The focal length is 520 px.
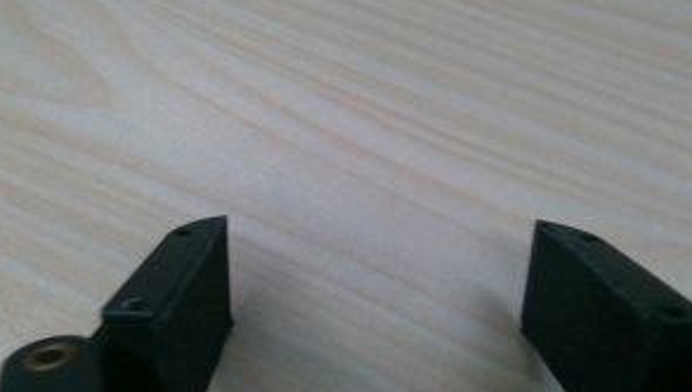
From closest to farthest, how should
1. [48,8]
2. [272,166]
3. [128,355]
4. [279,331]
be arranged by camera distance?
[128,355] → [279,331] → [272,166] → [48,8]

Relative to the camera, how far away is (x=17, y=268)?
0.356 ft

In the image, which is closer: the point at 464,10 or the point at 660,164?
the point at 660,164

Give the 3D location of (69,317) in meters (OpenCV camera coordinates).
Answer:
(-0.058, 0.025, 0.104)

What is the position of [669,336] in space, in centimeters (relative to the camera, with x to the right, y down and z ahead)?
(4.0, 1.7, 6.4)

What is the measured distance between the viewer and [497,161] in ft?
0.428

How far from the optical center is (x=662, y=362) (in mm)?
65

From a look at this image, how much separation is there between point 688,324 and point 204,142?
0.105 m

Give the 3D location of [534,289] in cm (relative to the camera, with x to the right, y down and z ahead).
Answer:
(3.4, 1.7, 9.3)

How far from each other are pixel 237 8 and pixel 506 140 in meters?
0.087

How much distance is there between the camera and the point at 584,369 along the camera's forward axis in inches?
3.03

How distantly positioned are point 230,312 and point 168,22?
0.092 meters

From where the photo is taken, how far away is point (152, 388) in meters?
0.062

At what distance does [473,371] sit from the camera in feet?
0.339

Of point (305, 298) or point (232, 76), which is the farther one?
point (232, 76)

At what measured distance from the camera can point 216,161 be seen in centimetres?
12.6

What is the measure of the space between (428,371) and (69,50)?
0.127 m

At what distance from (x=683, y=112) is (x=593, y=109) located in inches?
0.97

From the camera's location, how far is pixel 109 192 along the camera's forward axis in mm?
120

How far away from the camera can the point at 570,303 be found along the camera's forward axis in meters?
0.080

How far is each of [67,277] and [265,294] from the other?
0.142ft

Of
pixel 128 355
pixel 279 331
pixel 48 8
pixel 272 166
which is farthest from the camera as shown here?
pixel 48 8
